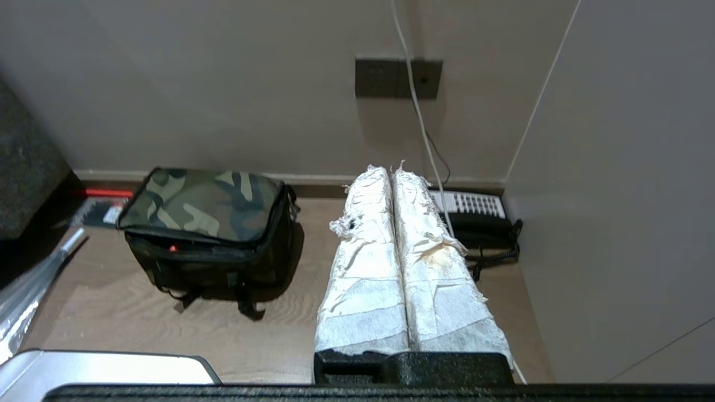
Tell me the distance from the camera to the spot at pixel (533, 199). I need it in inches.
31.9 inches.

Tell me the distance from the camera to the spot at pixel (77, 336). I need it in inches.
29.4 inches.

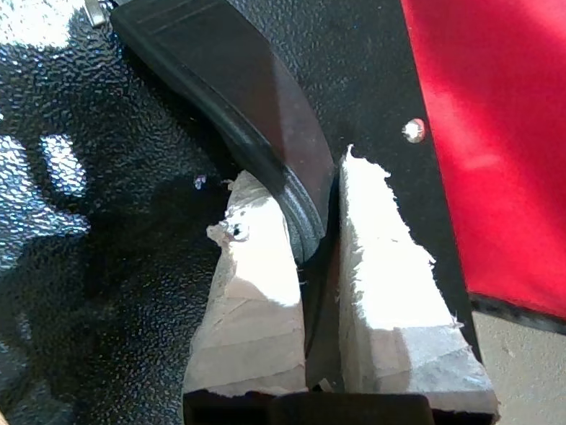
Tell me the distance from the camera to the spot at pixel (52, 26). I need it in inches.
4.0 inches.

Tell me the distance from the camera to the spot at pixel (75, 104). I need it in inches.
4.2 inches.

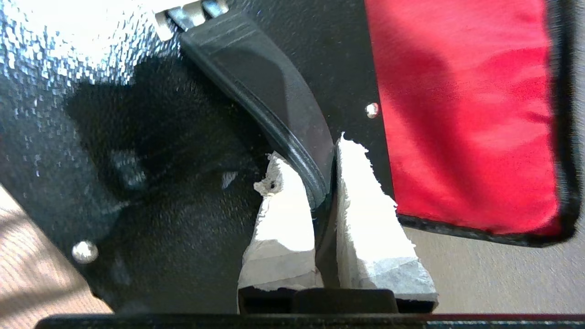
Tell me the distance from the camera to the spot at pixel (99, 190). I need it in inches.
4.2 inches.

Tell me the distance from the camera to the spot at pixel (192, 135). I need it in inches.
4.3 inches.

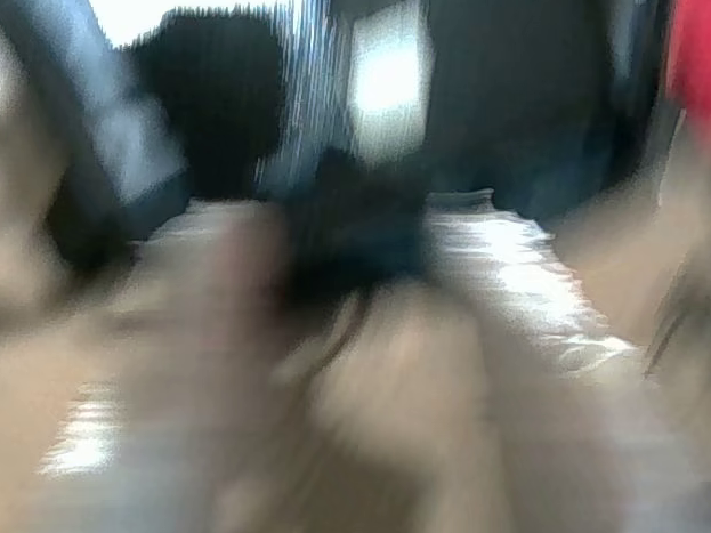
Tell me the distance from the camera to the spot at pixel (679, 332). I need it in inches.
20.2 inches.

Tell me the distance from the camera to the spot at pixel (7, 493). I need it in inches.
17.4 inches.

